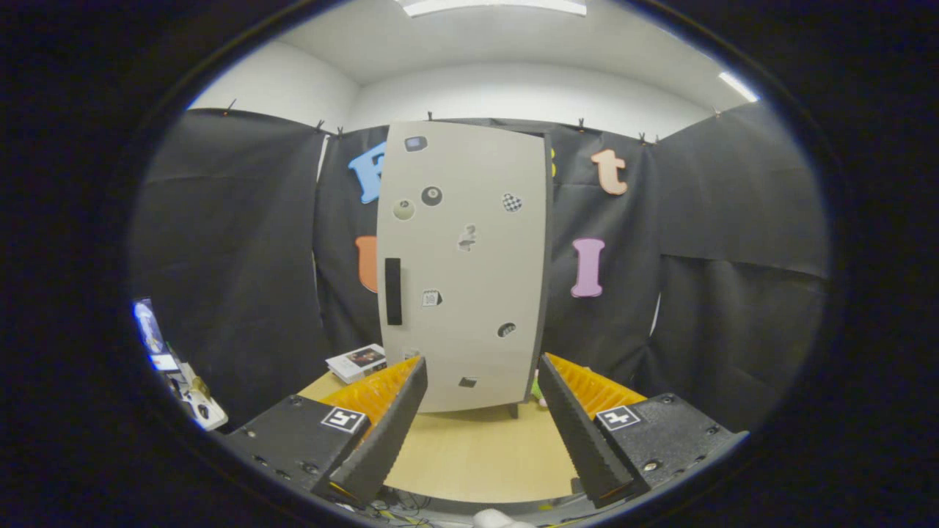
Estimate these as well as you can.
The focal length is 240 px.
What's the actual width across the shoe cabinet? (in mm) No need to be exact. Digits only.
373
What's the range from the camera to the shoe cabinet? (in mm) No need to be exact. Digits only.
496
